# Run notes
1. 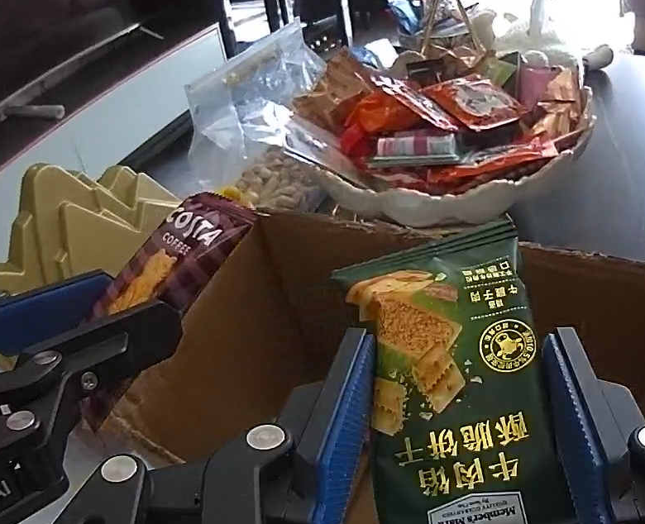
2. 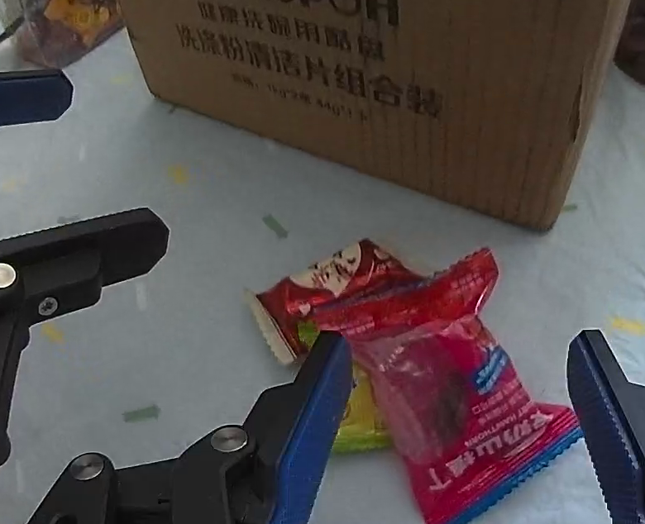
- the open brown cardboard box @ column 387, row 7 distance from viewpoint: 0.141 metres
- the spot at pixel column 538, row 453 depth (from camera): 0.134 metres
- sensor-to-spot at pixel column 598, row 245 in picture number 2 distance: 0.181 metres
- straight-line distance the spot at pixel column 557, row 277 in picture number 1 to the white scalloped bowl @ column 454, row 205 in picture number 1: 0.140 metres
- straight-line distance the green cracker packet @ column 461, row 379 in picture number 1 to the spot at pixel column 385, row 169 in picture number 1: 0.331 metres
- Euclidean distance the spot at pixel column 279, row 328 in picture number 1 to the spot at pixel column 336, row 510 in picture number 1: 0.245 metres
